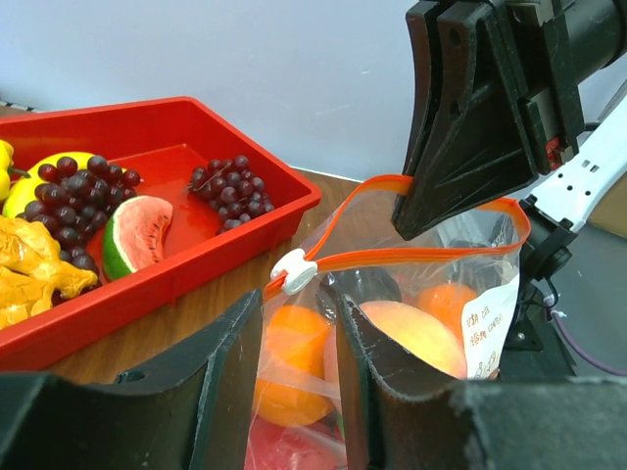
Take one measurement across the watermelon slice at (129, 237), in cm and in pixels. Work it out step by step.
Real size ≈ 6.1 cm
Endpoints: (105, 232), (163, 245)
Apparent size = √((163 - 105)² + (245 - 232)²) = 59 px
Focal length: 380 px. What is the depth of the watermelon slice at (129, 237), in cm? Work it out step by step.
Distance = focal length · real size / apparent size = 380 · 6.1 / 59 = 39.3 cm
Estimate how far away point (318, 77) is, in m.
0.63
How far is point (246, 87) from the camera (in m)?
0.64
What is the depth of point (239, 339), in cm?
10.0
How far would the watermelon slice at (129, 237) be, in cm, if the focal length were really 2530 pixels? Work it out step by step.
Distance = focal length · real size / apparent size = 2530 · 6.1 / 59 = 261.6 cm
